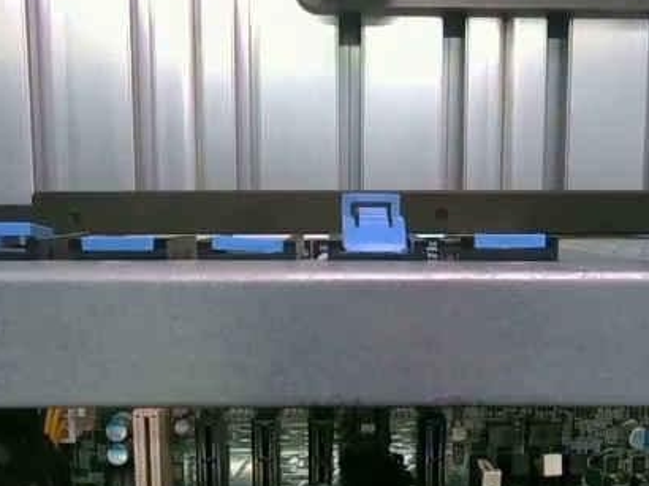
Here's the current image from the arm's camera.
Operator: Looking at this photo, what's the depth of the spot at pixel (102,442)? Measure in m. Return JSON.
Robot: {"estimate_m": 0.229}
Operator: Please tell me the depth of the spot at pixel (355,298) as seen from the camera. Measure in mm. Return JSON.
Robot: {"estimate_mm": 75}
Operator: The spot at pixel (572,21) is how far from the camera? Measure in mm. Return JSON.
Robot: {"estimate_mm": 239}
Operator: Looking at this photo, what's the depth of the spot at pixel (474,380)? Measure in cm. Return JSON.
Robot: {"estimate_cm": 7.5}
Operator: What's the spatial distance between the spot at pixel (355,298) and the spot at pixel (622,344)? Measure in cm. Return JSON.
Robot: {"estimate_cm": 3.3}
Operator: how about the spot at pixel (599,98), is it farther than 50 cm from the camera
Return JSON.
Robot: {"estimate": false}
